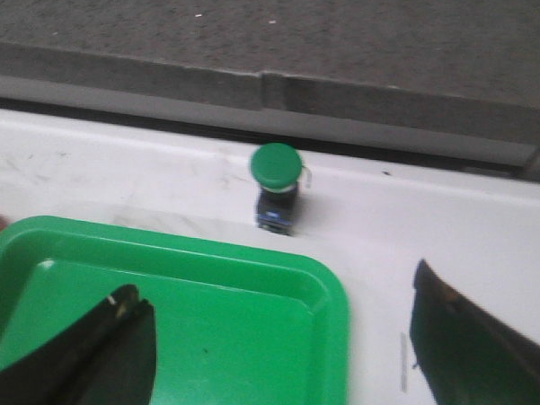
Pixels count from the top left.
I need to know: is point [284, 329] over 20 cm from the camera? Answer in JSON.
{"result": true}
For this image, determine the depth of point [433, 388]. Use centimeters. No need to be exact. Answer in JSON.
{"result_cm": 10}
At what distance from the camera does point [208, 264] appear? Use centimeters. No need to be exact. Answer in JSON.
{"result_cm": 32}
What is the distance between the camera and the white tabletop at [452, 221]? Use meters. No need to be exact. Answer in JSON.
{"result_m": 0.37}
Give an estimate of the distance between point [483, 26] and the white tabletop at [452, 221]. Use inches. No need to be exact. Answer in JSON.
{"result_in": 6}
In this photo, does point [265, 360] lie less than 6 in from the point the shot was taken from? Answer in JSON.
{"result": false}
